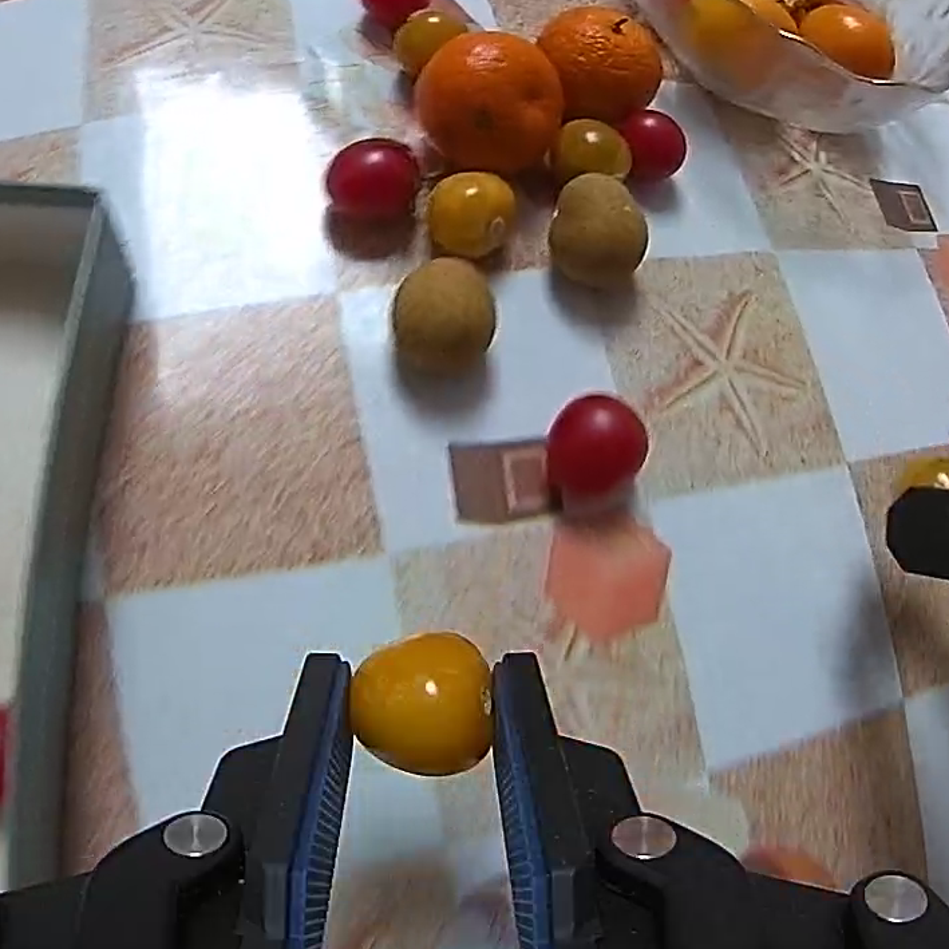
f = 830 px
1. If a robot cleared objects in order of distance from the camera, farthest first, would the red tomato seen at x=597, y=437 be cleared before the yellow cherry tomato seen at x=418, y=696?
Yes.
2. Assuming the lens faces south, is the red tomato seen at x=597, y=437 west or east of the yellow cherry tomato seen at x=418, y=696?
West.
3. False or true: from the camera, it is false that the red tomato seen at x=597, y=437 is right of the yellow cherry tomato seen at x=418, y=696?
False.
